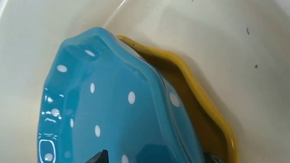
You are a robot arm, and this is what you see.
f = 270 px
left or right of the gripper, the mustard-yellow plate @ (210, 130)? right
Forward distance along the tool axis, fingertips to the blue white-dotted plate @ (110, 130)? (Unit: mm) 26 mm
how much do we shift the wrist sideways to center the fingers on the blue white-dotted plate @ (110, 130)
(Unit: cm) left 2.9 cm
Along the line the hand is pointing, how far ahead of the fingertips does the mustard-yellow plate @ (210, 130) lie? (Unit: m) 0.015 m
